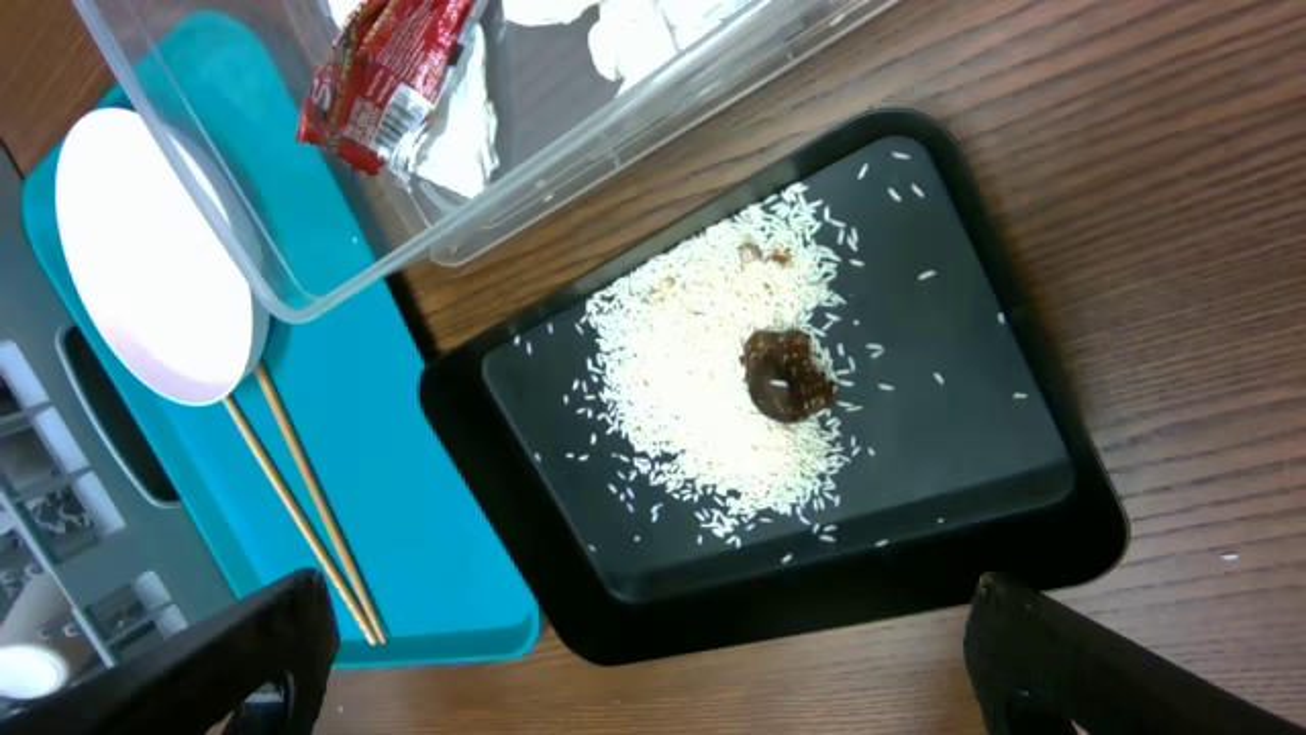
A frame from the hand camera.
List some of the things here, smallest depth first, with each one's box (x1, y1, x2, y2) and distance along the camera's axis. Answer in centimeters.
- black rectangular tray: [420, 110, 1126, 664]; 27.7 cm
- brown chocolate ball: [741, 331, 835, 423]; 27.9 cm
- red snack wrapper: [296, 0, 473, 176]; 28.5 cm
- clear plastic container: [76, 0, 900, 323]; 37.6 cm
- white oval plate: [55, 108, 269, 406]; 44.3 cm
- blue plastic tray: [22, 12, 541, 668]; 44.5 cm

